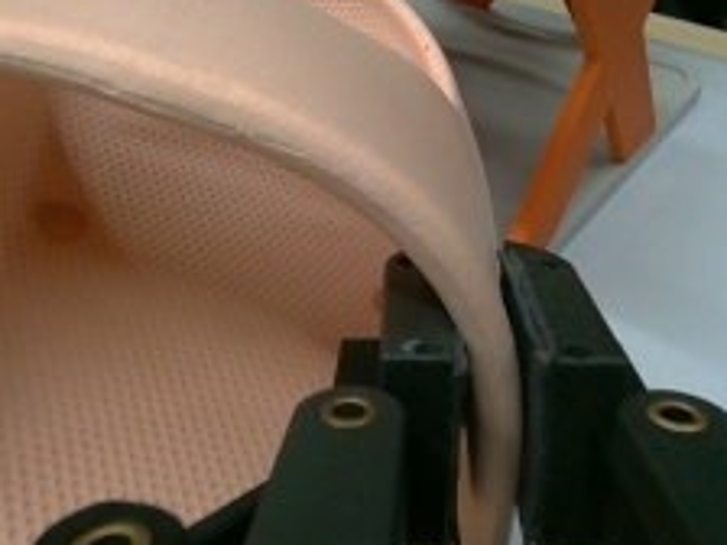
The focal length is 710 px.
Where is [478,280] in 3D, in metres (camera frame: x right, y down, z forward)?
(0.013, 0.001, 0.081)

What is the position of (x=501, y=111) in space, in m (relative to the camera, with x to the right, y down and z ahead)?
(0.076, -0.088, 0.380)

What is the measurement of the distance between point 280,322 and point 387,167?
0.319ft

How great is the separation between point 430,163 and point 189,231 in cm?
10.4

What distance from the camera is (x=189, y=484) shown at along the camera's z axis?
0.120 metres

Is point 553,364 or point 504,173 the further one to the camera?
point 504,173

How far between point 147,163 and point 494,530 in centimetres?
12.3

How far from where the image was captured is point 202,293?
17.1 centimetres

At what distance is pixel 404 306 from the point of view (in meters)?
0.086

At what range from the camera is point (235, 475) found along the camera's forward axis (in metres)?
0.122

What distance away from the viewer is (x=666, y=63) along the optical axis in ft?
1.341

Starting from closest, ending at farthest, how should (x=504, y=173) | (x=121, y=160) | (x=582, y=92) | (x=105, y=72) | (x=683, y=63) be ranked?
1. (x=105, y=72)
2. (x=121, y=160)
3. (x=582, y=92)
4. (x=504, y=173)
5. (x=683, y=63)

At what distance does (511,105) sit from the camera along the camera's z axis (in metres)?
0.383

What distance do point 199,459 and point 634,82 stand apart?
24.5cm

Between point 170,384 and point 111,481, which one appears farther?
point 170,384

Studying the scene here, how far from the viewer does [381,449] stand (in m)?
0.064

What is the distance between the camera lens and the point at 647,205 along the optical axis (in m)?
0.329

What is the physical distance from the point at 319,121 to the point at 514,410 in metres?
0.040

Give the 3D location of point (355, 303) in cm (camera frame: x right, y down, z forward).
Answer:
(-0.2, 0.7, 16.8)

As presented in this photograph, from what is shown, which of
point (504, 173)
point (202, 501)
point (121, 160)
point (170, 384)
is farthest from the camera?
point (504, 173)

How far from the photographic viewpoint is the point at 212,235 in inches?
6.90

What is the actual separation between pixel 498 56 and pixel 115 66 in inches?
15.26

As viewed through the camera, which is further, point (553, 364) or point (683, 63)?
point (683, 63)
